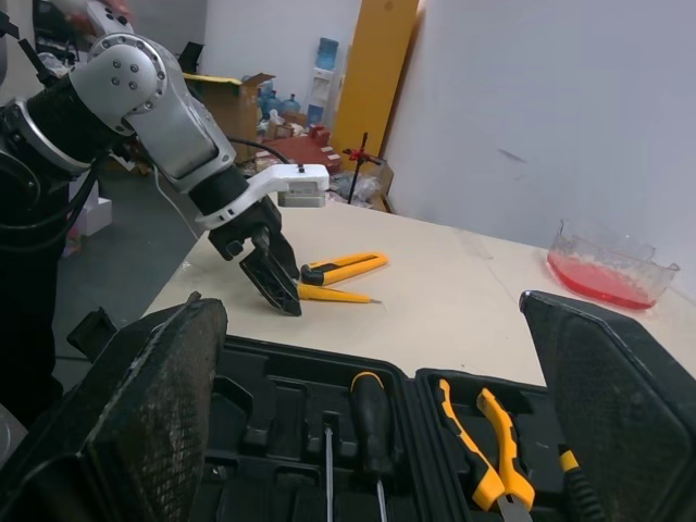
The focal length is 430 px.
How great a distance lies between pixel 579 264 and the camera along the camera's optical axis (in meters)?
0.662

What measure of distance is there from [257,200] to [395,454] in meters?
0.221

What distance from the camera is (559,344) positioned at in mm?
84

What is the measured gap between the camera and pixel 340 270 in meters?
0.477

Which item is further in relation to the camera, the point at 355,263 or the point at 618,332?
the point at 355,263

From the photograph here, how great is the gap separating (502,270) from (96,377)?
63.9 cm

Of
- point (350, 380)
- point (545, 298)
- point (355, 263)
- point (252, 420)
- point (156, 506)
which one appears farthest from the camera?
point (355, 263)

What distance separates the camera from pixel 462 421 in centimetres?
28.5

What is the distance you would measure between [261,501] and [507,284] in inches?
18.91

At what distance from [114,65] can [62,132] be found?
6.3 cm

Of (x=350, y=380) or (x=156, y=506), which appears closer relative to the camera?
(x=156, y=506)

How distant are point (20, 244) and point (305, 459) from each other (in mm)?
274

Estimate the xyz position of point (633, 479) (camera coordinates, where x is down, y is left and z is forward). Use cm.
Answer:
(3.2, -4.2, 6.2)

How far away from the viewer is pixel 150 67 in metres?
0.291

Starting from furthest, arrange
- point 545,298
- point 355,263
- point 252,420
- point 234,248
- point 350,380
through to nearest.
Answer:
point 355,263, point 234,248, point 350,380, point 252,420, point 545,298

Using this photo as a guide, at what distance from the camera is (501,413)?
0.290 metres

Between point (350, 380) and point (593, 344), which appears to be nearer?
point (593, 344)

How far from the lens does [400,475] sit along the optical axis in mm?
239

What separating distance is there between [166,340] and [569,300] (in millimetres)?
76

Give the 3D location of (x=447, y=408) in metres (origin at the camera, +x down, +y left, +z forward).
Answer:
(0.097, -0.066, 0.283)

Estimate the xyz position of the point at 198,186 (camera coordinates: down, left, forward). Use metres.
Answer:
(-0.060, 0.118, 0.340)

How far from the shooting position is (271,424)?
249mm

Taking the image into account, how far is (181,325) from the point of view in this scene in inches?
2.92
